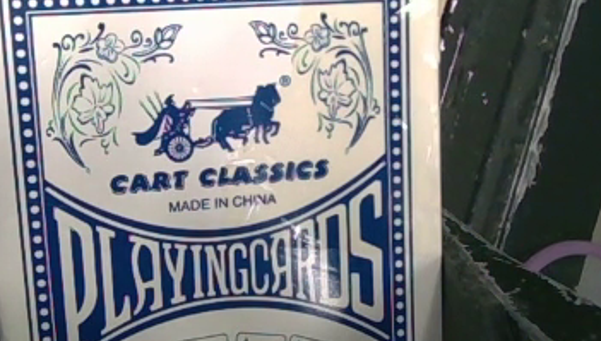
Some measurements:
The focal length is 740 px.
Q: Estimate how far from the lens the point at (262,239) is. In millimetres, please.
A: 102
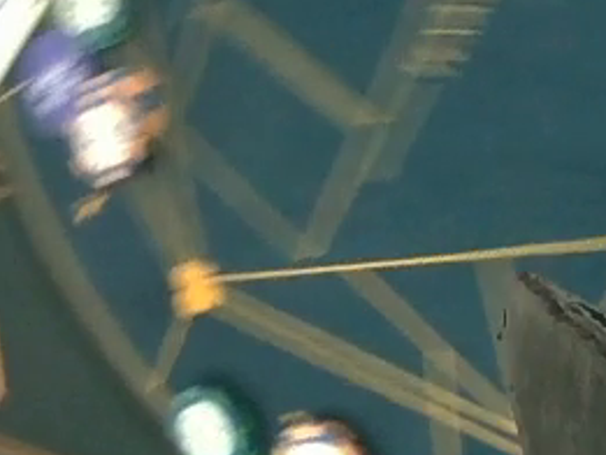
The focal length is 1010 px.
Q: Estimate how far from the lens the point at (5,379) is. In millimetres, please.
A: 568
